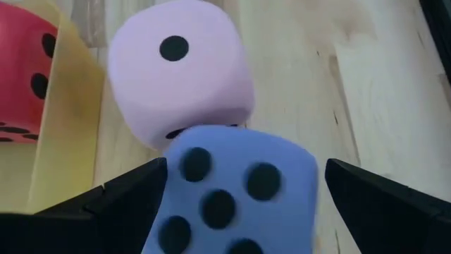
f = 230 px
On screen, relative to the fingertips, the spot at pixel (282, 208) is lower.
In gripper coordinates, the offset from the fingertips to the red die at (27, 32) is 13.9 centimeters left, 6.1 centimeters up and 6.3 centimeters forward.
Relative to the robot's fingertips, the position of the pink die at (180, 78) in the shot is higher.
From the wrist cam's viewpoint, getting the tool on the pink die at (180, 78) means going up.
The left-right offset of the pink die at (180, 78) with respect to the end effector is 3.6 centimeters left.
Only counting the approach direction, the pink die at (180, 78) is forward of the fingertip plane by 3.1 centimeters.
